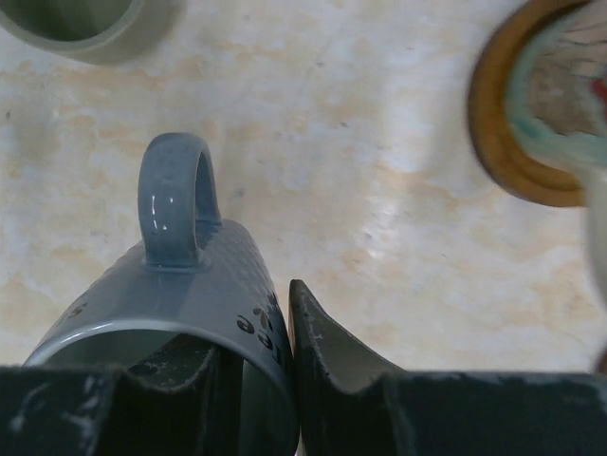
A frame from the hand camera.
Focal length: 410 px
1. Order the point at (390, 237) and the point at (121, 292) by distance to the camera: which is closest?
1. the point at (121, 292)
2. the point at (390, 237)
1
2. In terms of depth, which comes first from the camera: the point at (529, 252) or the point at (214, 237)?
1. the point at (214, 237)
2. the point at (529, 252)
1
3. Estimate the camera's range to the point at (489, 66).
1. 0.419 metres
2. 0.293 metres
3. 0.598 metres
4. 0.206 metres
4
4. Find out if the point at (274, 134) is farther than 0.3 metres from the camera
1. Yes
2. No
2
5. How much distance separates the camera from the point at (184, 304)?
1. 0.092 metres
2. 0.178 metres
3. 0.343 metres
1
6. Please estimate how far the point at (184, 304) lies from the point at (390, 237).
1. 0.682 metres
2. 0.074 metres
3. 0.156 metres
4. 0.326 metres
3
